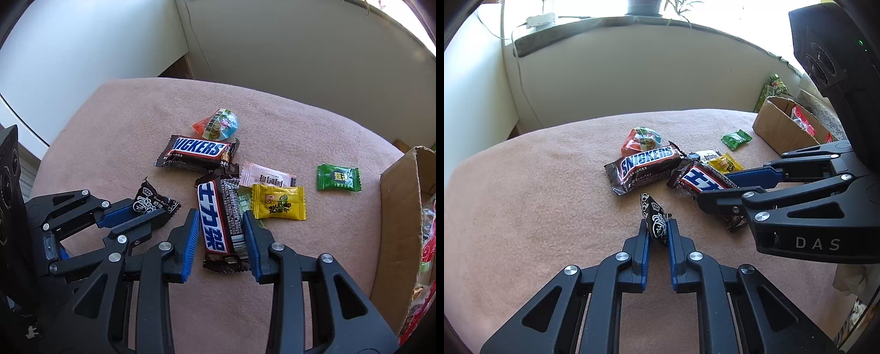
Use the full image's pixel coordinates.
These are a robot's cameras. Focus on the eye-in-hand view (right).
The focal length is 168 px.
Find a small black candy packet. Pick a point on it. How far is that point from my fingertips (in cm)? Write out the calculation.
Where the fingertips would meet: pixel (658, 224), depth ≈ 13.1 cm
Small black candy packet: pixel (654, 215), depth ≈ 10.9 cm
Ahead = object depth - fingertip depth = 10.9 - 13.1 = -2.2 cm
Right of the fingertips ≈ -0.3 cm
Down from the fingertips ≈ -1.2 cm
Distance = √(ahead² + right² + down²) = √((-2.2)² + (-0.3)² + (-1.2)²) = 2.5 cm
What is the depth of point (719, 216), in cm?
13.8
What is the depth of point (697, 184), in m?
0.132
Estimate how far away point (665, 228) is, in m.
0.110
